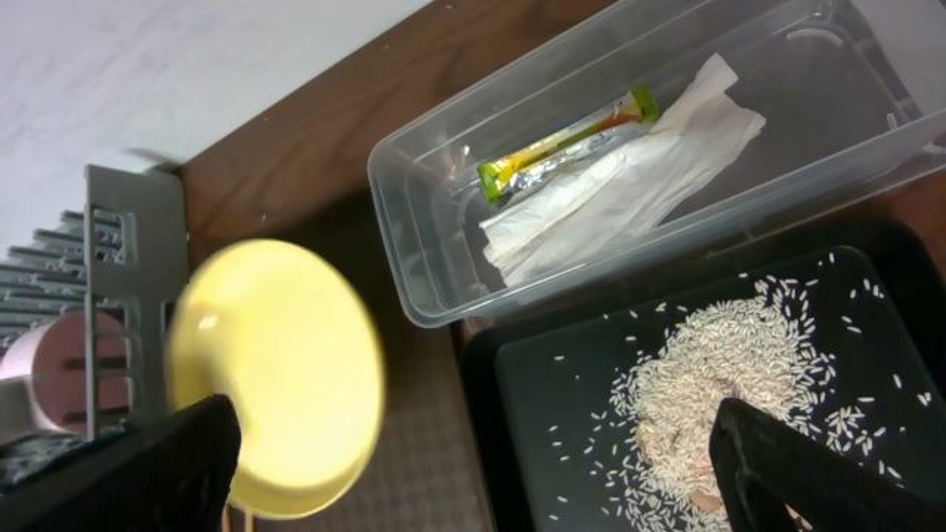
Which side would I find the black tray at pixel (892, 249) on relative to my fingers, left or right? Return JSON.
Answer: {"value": "right"}
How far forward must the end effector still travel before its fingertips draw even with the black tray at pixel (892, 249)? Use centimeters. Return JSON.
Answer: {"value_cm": 18.1}
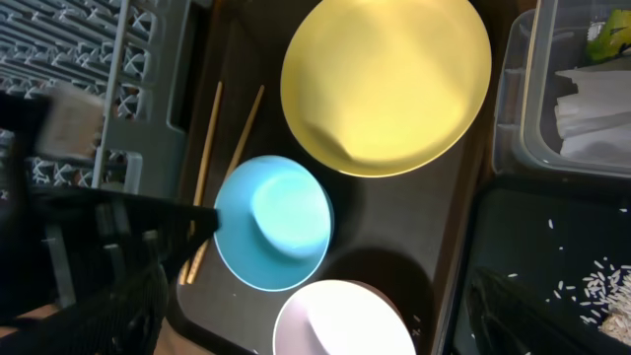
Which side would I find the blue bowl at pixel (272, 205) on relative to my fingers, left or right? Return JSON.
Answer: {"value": "left"}
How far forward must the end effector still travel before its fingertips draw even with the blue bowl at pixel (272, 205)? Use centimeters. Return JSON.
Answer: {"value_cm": 21.9}
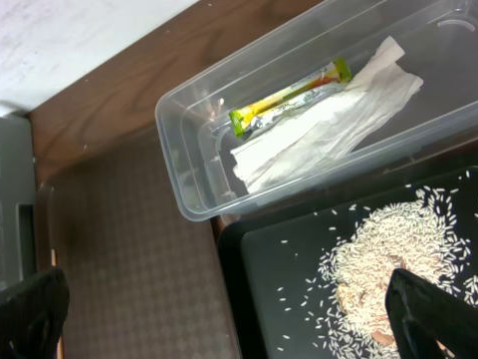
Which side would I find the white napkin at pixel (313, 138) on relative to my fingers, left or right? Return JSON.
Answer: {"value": "right"}
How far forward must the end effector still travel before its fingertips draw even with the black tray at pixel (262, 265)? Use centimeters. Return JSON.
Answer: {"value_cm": 21.2}
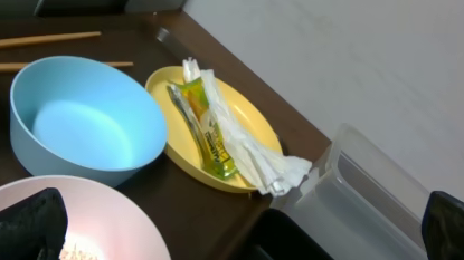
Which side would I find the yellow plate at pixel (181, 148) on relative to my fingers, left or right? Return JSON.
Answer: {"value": "left"}
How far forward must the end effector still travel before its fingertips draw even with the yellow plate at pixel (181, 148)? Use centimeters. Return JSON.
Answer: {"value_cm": 24.3}
